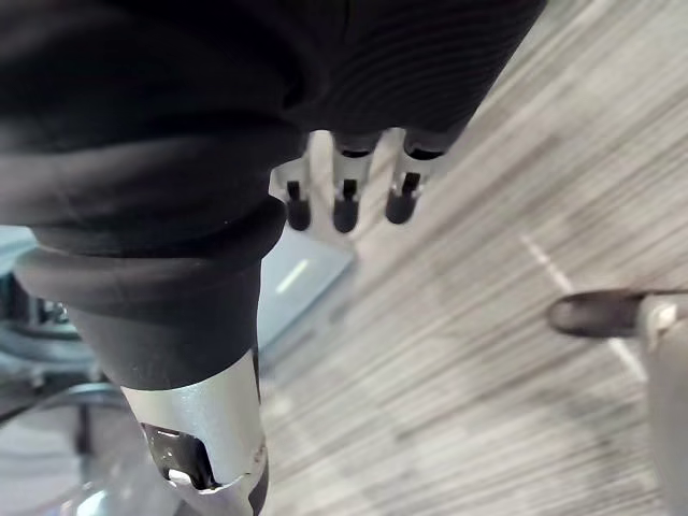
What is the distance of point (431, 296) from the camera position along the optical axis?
0.656 m

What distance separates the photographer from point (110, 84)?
0.037 meters

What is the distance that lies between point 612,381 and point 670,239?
0.218 m

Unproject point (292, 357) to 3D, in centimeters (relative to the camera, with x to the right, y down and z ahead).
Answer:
(-11.5, 23.6, 88.7)

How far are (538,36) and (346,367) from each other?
0.759 metres

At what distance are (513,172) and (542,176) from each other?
0.047 meters

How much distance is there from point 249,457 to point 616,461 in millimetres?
613

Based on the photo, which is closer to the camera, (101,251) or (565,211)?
(101,251)

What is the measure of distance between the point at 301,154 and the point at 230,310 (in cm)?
3.5

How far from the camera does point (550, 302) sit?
0.531 m

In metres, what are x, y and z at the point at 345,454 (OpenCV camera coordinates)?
(0.024, 0.420, 0.746)

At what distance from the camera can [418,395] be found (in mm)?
653

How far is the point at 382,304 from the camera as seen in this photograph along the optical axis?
0.728 meters

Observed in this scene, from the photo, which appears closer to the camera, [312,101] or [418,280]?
[312,101]

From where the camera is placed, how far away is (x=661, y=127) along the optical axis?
1.512 ft

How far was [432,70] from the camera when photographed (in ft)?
0.198

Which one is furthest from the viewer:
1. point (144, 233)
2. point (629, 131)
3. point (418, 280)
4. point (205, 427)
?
point (418, 280)

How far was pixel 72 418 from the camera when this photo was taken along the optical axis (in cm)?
51.8

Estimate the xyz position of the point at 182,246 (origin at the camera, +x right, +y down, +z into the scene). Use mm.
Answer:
(-25, -4, 53)

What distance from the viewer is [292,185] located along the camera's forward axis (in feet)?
0.454

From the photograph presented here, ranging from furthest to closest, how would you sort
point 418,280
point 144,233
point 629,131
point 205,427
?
1. point 418,280
2. point 629,131
3. point 205,427
4. point 144,233

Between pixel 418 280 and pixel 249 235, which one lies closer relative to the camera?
pixel 249 235

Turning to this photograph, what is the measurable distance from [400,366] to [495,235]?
320 millimetres
